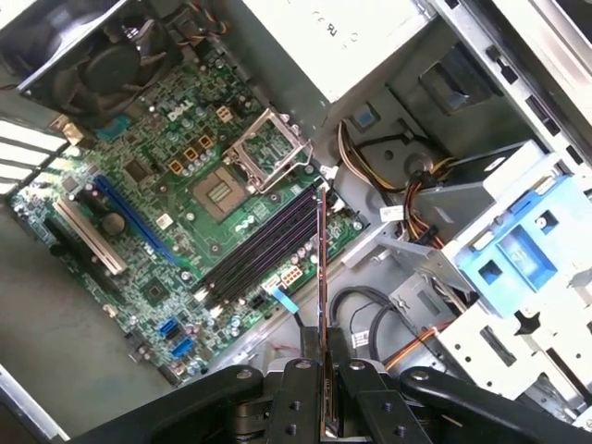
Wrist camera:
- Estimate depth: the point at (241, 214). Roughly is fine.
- 353 mm
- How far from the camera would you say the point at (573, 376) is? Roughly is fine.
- 219 mm
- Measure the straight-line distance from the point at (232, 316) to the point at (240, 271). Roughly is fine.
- 46 mm
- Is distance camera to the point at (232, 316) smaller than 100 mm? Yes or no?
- no
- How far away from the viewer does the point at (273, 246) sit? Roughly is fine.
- 349 mm
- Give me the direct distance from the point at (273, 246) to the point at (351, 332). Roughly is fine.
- 118 mm
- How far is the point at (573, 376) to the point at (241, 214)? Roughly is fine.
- 278 mm
